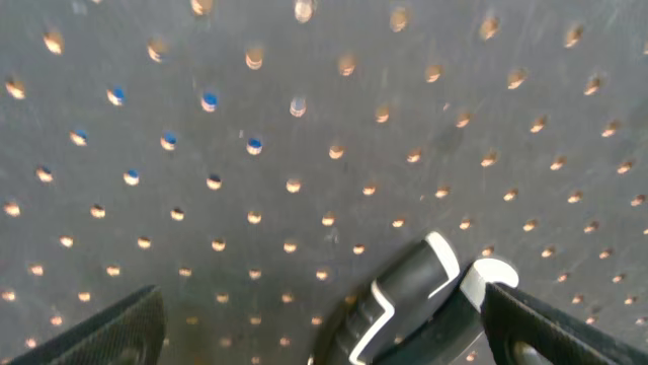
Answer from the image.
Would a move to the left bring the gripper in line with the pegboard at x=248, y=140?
Yes
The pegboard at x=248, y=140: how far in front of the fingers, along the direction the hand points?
Approximately 1.1 in
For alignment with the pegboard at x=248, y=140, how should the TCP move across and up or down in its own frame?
0.9 in left and 1.6 in up
